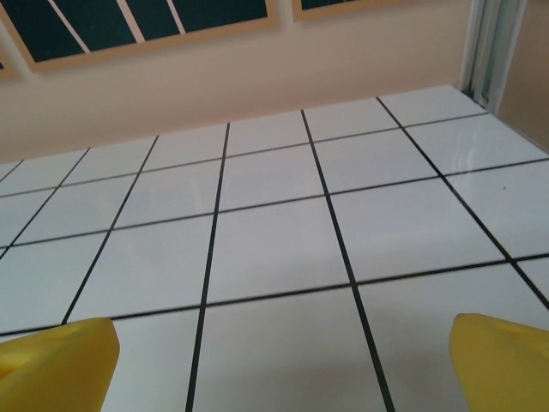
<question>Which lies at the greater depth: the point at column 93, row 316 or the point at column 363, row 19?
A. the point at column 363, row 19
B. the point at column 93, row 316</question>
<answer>A. the point at column 363, row 19</answer>
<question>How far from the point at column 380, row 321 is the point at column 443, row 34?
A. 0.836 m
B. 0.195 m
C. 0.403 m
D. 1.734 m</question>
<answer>C. 0.403 m</answer>
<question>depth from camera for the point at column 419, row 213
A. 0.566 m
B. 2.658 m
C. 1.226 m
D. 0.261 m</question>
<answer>D. 0.261 m</answer>
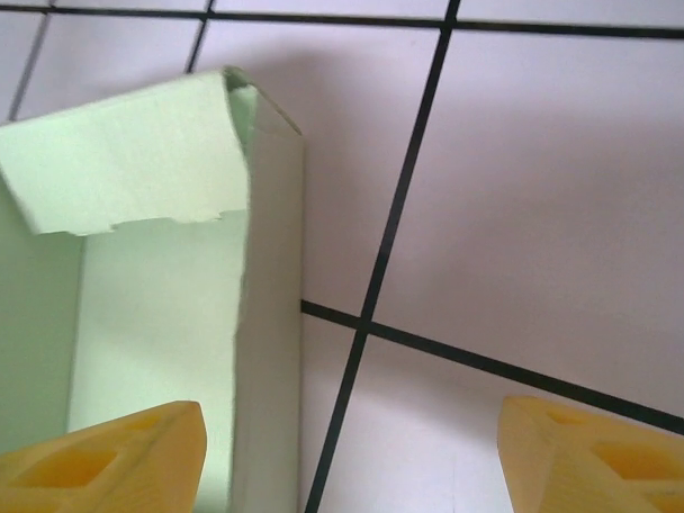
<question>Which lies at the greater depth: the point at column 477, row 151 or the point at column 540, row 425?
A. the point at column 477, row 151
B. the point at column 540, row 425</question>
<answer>A. the point at column 477, row 151</answer>
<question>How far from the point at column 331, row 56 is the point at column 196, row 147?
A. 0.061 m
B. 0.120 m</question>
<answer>A. 0.061 m</answer>
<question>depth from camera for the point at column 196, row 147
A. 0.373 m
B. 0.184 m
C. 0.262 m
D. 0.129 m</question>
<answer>D. 0.129 m</answer>
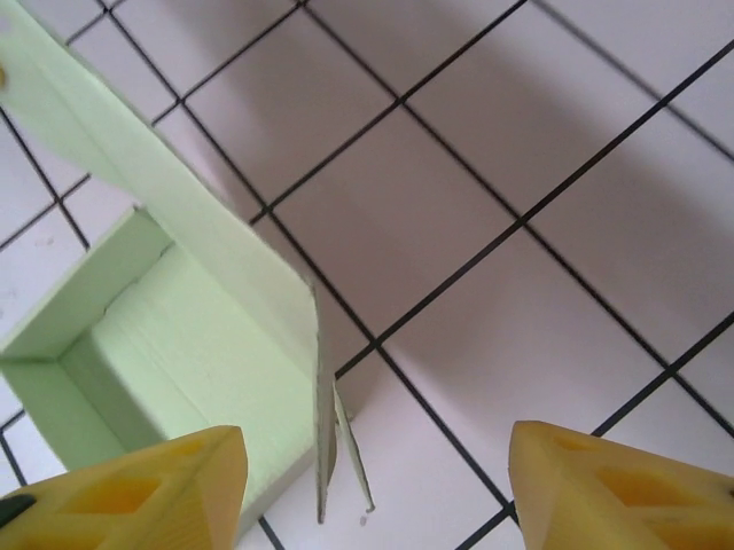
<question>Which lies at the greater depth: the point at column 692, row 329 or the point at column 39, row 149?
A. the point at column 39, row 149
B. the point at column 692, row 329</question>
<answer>A. the point at column 39, row 149</answer>
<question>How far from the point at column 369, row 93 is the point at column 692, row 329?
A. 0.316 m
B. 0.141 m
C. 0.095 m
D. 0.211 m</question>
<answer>D. 0.211 m</answer>
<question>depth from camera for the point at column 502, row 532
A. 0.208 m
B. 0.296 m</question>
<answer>A. 0.208 m</answer>
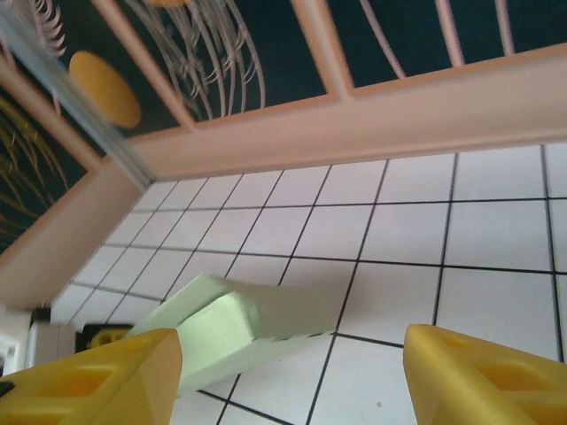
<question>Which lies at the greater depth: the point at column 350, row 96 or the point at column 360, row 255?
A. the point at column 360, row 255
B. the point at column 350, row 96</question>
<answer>B. the point at column 350, row 96</answer>
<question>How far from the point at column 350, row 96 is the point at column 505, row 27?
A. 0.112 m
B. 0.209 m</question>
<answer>B. 0.209 m</answer>
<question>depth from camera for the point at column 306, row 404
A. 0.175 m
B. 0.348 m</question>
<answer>B. 0.348 m</answer>
